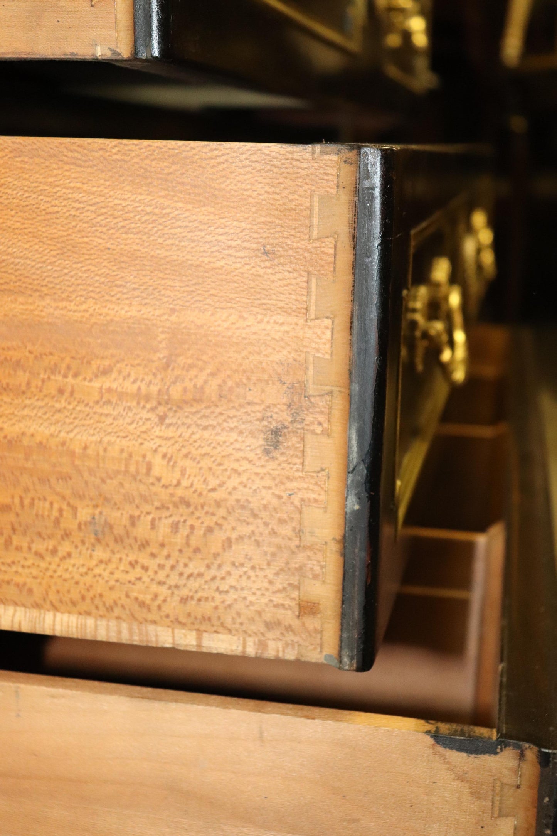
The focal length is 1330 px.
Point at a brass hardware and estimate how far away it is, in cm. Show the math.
Position in the image: (436, 322)
Edges: (433, 261), (453, 383)
Apparent size = √((453 − 433)² + (383 − 261)²) = 124 px
Actual size ≈ 5.0 cm
Distance = focal length × actual size ÷ apparent size = 1330 × 5.0 ÷ 124 = 53.6 cm
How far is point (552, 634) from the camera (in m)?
0.489
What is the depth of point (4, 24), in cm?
41.1
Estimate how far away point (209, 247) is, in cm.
40.4
